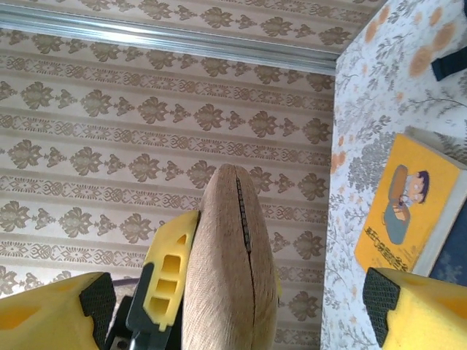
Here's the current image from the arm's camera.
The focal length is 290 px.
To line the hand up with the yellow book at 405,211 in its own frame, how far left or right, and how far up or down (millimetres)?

Right by 211 millimetres; down by 118 millimetres

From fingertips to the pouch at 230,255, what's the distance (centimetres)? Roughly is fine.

3 centimetres

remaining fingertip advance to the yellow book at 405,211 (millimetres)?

227 millimetres

